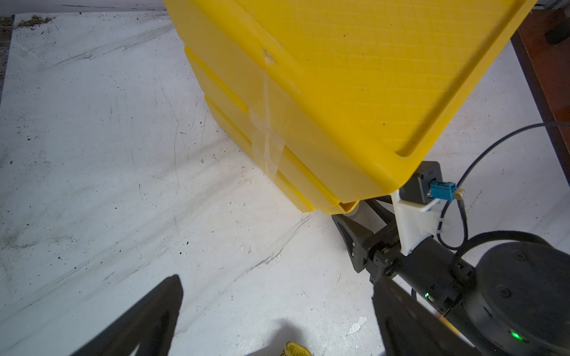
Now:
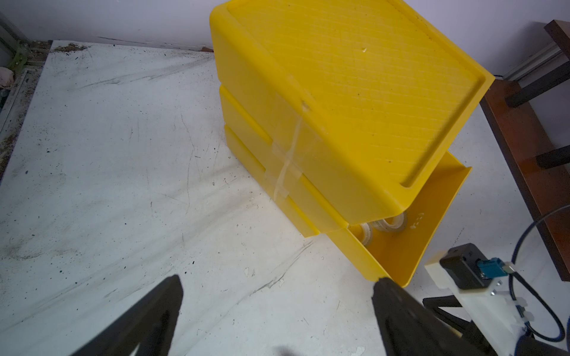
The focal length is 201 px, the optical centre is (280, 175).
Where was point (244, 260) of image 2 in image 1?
[239, 238]
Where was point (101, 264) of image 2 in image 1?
[97, 248]
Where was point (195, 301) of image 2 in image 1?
[193, 280]
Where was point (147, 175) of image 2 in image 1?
[132, 156]
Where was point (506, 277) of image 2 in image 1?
moved
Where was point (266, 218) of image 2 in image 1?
[260, 193]
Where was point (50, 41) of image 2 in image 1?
[12, 16]
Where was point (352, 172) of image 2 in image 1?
[332, 138]
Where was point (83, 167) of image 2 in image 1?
[66, 153]
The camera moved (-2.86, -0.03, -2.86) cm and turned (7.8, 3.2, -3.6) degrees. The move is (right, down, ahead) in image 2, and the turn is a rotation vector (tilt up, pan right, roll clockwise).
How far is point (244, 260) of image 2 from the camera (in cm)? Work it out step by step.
In image 1: (239, 238)
Lens distortion: small
Without the rotation = (239, 238) rotated by (-7.8, -3.2, 3.6) degrees = (220, 267)
Parallax in x = 220 − 244 = -24 px
Pixels from centre = 220 − 280 = -60 px
Depth = (focal length × move right − pixels from centre × move ahead) ÷ parallax = (201 × (-2.86) − (-60) × (-2.86)) ÷ (-24) = (-574.86 − 171.6) ÷ (-24) = -746.46 ÷ (-24) = 31.1 cm
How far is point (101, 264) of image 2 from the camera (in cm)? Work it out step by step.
In image 1: (97, 248)
Lens distortion: small
Without the rotation = (97, 248) rotated by (-7.8, -3.2, 3.6) degrees = (57, 272)
Parallax in x = 57 − 101 = -44 px
Pixels from centre = 57 − 280 = -223 px
Depth = (focal length × move right − pixels from centre × move ahead) ÷ parallax = (201 × (-2.86) − (-223) × (-2.86)) ÷ (-44) = (-574.86 − 637.78) ÷ (-44) = -1212.64 ÷ (-44) = 27.6 cm
